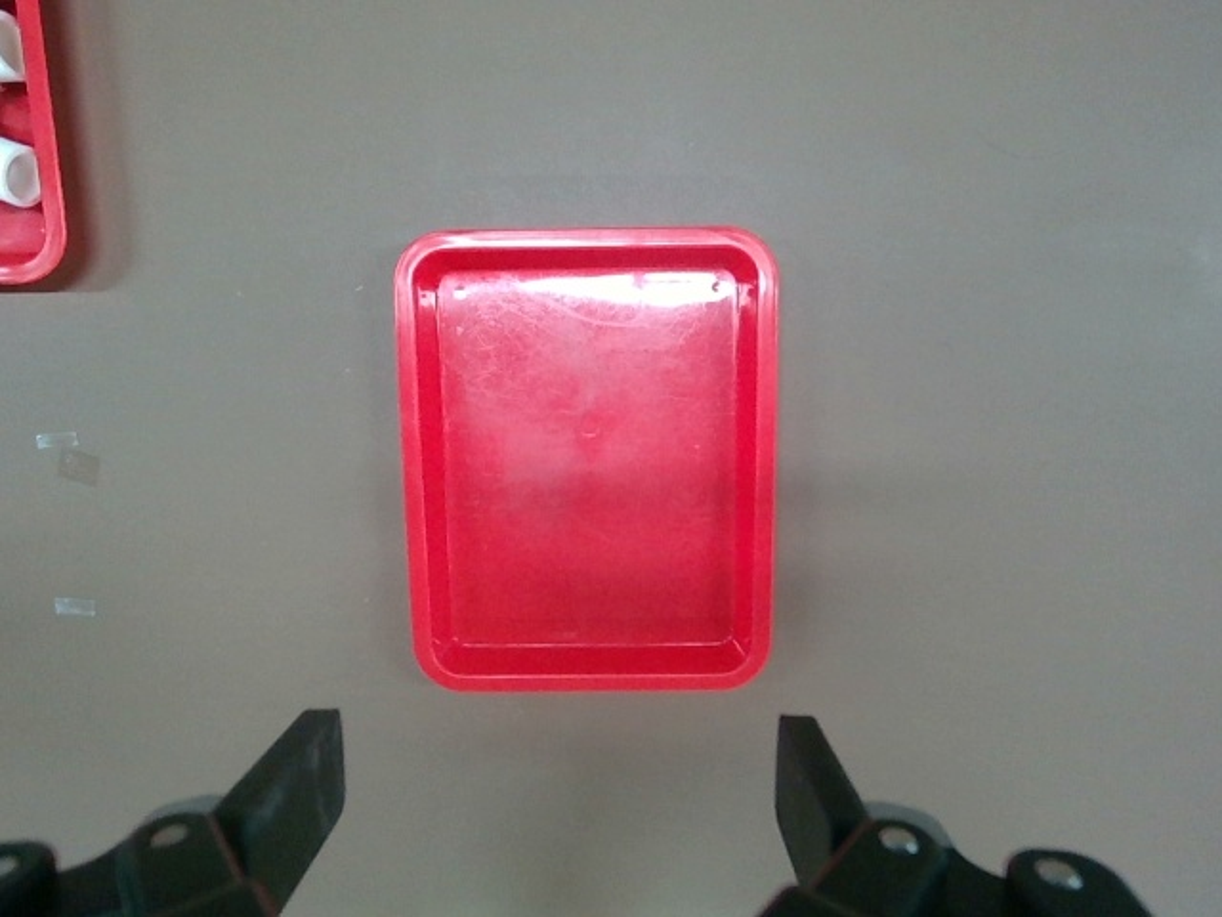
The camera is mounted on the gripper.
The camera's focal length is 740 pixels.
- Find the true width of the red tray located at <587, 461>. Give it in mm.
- About 262 millimeters
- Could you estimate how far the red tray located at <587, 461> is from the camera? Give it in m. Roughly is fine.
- About 0.55 meters
